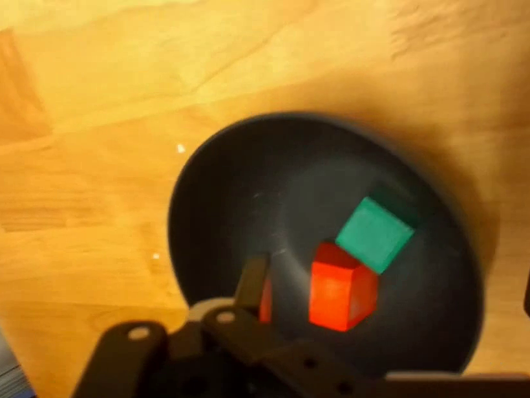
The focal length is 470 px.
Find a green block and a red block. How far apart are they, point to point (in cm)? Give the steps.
Green block: pixel (375, 234), depth ≈ 25.7 cm
Red block: pixel (342, 292), depth ≈ 26.7 cm
Difference in the image plane ≈ 3.7 cm
Depth difference = 26.7 − 25.7 = 1.0 cm
Straight-line distance = √(difference in the image plane² + depth difference²) = √(3.7² + 1.0²) = 3.8 cm
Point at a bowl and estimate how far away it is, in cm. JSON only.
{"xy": [302, 162], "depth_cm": 27.4}
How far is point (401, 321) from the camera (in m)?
0.283
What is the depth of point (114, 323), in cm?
43.8
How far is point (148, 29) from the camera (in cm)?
28.5
